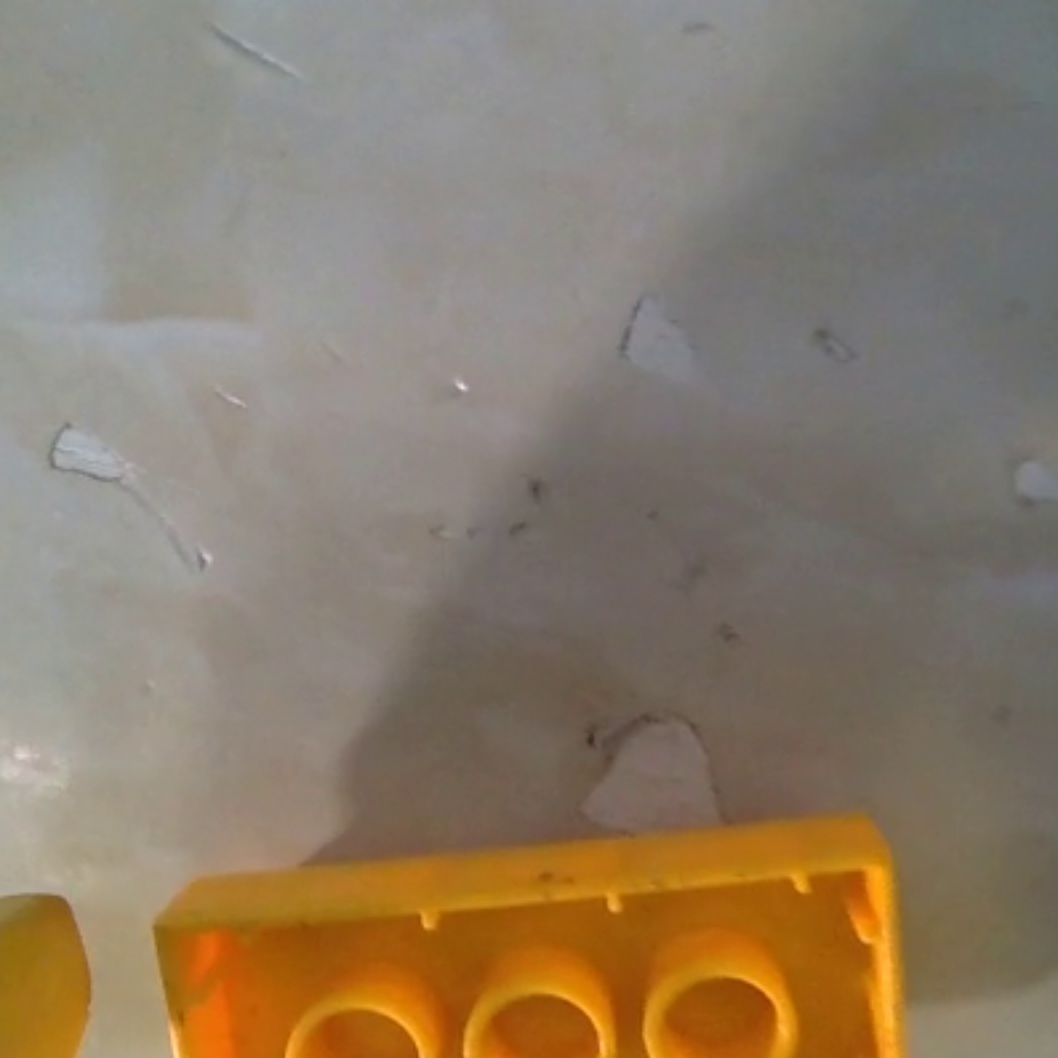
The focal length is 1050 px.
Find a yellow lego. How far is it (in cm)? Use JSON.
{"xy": [667, 1006], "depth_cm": 9.1}
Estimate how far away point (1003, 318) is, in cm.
9.6
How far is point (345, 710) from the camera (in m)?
0.101
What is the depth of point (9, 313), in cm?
9.7
